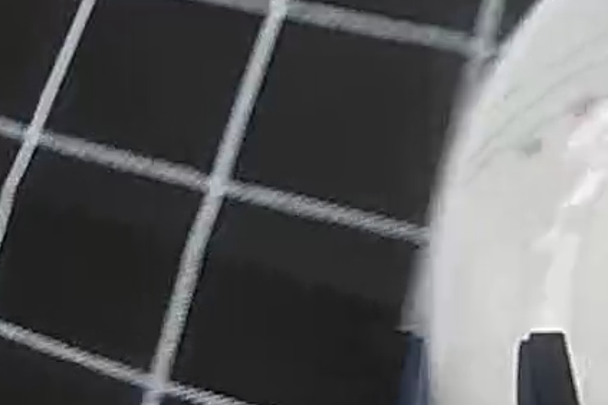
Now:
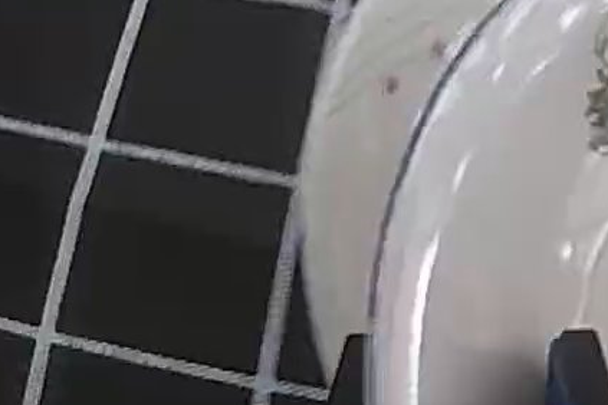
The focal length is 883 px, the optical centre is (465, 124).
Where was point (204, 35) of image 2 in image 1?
[330, 73]
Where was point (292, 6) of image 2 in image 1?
[427, 45]
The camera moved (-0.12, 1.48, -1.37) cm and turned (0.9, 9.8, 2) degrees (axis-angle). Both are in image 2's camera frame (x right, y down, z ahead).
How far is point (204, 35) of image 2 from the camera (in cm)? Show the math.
Same point in image 1: (330, 73)
Lens distortion: too large to triangulate
Estimated depth ≈ 21.0 cm
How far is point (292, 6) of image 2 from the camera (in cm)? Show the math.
Same point in image 1: (427, 45)
Lens distortion: small
Corrected for the turn = (427, 45) rotated by (-0.9, -9.8, -2) degrees = (271, 61)
Disparity in y = 61 − 6 = 55 px
Pixels from centre = 61 − 124 = -63 px
Depth = (focal length × move down − pixels from centre × move ahead) / disparity = (883 × 1.48 − (-63) × (-1.37)) / 55 = (1306.84 − 86.31) / 55 = 1220.53 / 55 = 22.2 cm
